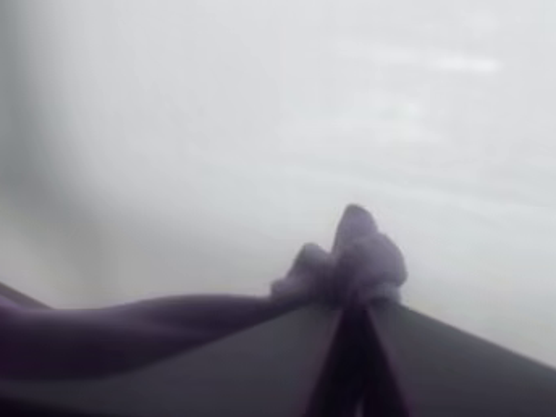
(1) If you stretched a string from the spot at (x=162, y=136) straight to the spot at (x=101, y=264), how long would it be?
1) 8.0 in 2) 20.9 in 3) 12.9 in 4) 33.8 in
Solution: 3) 12.9 in
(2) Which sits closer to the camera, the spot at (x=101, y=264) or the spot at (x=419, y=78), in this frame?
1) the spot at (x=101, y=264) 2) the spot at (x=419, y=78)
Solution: 2) the spot at (x=419, y=78)
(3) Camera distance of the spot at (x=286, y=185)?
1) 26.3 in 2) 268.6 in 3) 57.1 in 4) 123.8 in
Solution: 1) 26.3 in
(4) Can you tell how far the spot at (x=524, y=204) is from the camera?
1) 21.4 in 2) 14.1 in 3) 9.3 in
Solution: 1) 21.4 in
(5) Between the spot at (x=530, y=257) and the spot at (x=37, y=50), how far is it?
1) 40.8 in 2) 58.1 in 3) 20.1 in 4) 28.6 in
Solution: 4) 28.6 in
